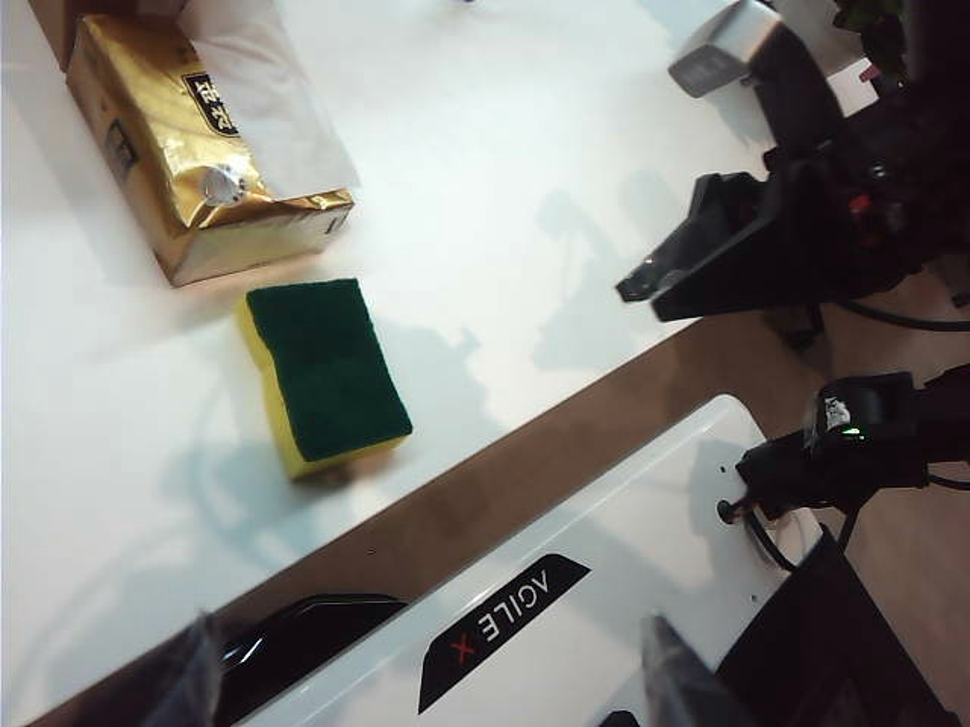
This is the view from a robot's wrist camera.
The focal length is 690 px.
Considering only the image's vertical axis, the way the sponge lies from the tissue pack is down.
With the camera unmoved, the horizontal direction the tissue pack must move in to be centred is right.
